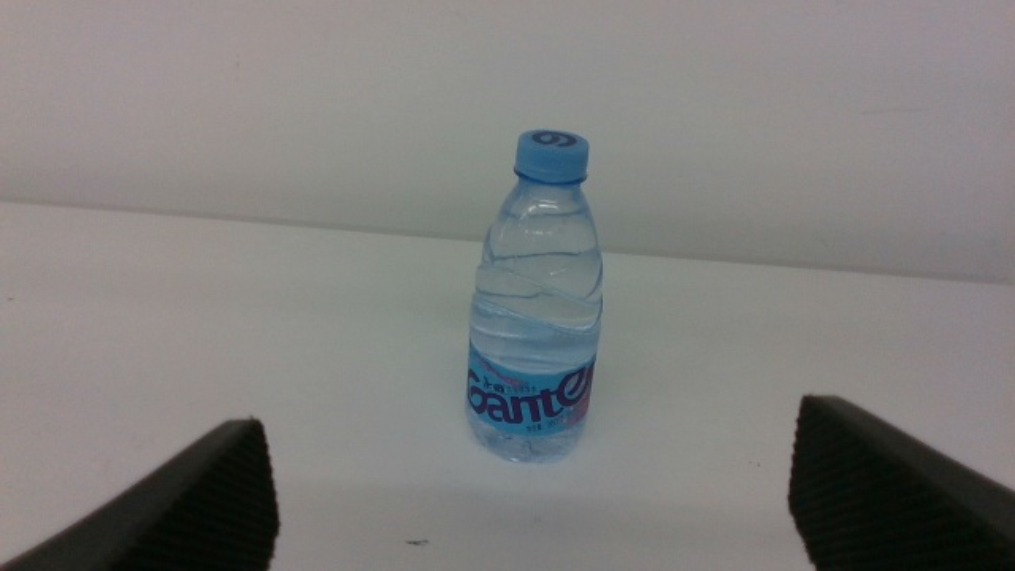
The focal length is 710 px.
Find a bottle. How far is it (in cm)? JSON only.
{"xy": [536, 298], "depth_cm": 33.0}
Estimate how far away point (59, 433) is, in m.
0.370
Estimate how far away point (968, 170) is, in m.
0.605
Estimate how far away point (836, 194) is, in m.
0.619
